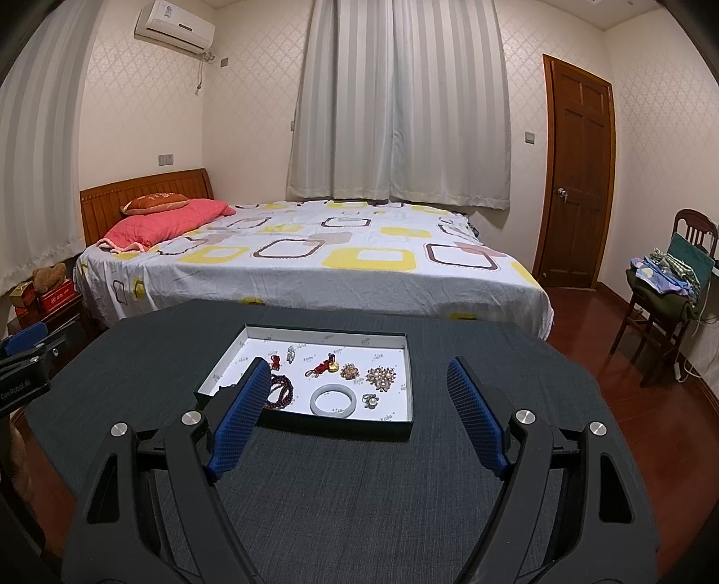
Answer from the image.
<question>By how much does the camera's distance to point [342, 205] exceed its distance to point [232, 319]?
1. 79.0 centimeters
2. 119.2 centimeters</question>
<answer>2</answer>
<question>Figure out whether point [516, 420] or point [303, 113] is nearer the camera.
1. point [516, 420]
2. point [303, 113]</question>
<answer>1</answer>
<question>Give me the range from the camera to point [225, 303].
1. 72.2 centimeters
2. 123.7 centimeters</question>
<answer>1</answer>
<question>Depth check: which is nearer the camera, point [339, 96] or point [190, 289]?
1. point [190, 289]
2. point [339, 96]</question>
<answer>1</answer>
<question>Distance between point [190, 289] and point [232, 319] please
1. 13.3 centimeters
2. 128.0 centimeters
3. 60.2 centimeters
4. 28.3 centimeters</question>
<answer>4</answer>
